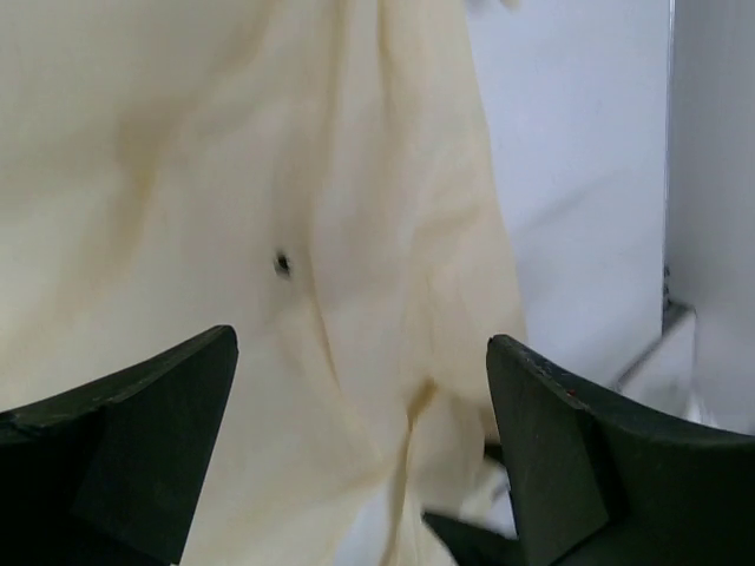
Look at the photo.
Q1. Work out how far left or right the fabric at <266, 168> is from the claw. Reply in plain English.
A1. The lateral offset of the fabric at <266, 168> from the gripper fingertips is 5 cm to the left.

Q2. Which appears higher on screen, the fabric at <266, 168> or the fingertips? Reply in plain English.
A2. The fabric at <266, 168> is higher in the picture.

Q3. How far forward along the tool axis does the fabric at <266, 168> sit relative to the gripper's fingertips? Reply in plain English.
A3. Projected onto the approach axis, the distance from the fingertips to the fabric at <266, 168> comes to 12 cm.

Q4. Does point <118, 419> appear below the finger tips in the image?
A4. Yes.

